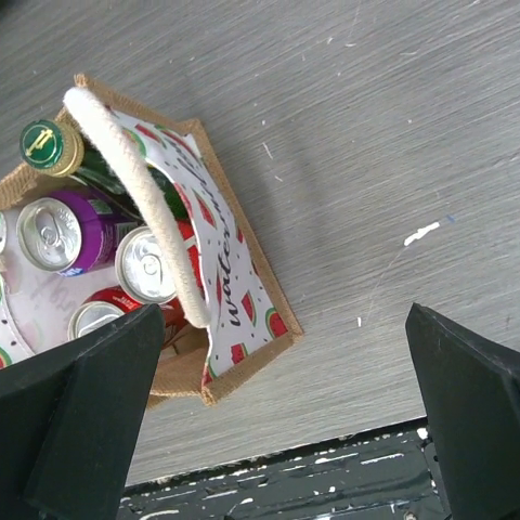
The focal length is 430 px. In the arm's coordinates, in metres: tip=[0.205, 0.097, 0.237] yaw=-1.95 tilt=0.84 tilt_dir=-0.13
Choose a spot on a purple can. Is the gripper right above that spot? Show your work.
Purple can: at (70, 232)
Where the gripper would land: (358, 268)
Gap right in the image ≈ -0.189 m
Gap up in the image ≈ 0.031 m
Image right, in the arm's axes = (cos(yaw), sin(yaw)) = (cos(-1.95), sin(-1.95)) = (-0.370, -0.929)
Image up, in the arm's axes = (-sin(yaw), cos(yaw)) = (0.929, -0.370)
Move = gap right × image right + gap up × image up = -0.189 × (-0.370, -0.929) + 0.031 × (0.929, -0.370) = (0.099, 0.164) m
Goal = tip + move = (0.205, 0.097) + (0.099, 0.164) = (0.304, 0.261) m
Length of the move = √(0.099² + 0.164²) = 0.192 m
Lined up (within 0.02 m)? 0.192 ≥ 0.02, so no
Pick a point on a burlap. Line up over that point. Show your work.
Burlap: at (179, 373)
Where the gripper would land: (358, 268)
Gap right in the image ≈ -0.104 m
Gap up in the image ≈ -0.063 m
Image right, in the arm's axes = (cos(yaw), sin(yaw)) = (cos(-1.95), sin(-1.95)) = (-0.370, -0.929)
Image up, in the arm's axes = (-sin(yaw), cos(yaw)) = (0.929, -0.370)
Move = gap right × image right + gap up × image up = -0.104 × (-0.370, -0.929) + (-0.063) × (0.929, -0.370) = (-0.020, 0.120) m
Goal = tip + move = (0.205, 0.097) + (-0.020, 0.120) = (0.185, 0.217) m
Length of the move = √((-0.020)² + 0.120²) = 0.122 m
Lined up before moving (within 0.02 m)? 0.122 ≥ 0.02, so no
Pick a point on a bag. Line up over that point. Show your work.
Bag: at (244, 322)
Where the gripper would land: (358, 268)
Gap right in the image ≈ -0.077 m
Gap up in the image ≈ -0.037 m
Image right, in the arm's axes = (cos(yaw), sin(yaw)) = (cos(-1.95), sin(-1.95)) = (-0.370, -0.929)
Image up, in the arm's axes = (-sin(yaw), cos(yaw)) = (0.929, -0.370)
Move = gap right × image right + gap up × image up = -0.077 × (-0.370, -0.929) + (-0.037) × (0.929, -0.370) = (-0.006, 0.085) m
Goal = tip + move = (0.205, 0.097) + (-0.006, 0.085) = (0.199, 0.182) m
Length of the move = √((-0.006)² + 0.085²) = 0.085 m
Lined up before moving (within 0.02 m)? 0.085 ≥ 0.02, so no
